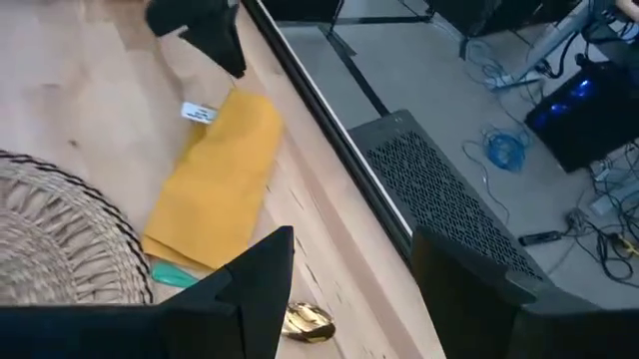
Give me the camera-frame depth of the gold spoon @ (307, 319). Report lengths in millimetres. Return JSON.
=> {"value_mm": 346}
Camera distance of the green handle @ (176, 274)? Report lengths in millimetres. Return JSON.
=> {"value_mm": 344}
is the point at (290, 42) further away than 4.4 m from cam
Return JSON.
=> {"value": false}
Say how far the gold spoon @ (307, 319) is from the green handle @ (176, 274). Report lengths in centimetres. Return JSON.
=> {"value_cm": 14.8}
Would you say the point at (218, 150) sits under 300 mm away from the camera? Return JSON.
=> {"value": false}
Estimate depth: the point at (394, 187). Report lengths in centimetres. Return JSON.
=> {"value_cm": 70.7}
